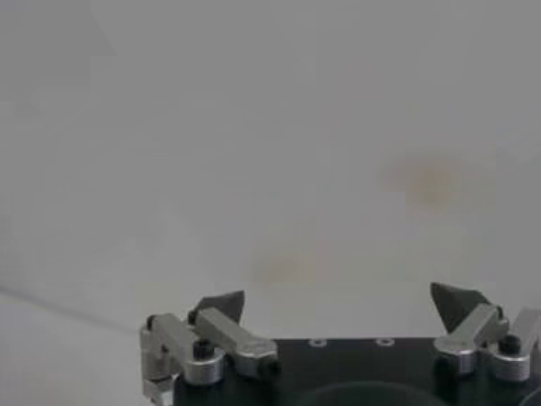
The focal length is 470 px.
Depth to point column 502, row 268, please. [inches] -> That's 23 in.
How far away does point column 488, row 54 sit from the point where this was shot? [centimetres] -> 57 cm, roughly.
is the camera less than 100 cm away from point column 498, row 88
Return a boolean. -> True
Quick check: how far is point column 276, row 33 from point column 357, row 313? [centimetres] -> ~38 cm
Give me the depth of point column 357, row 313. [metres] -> It's about 0.62 m away.
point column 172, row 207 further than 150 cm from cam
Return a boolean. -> False
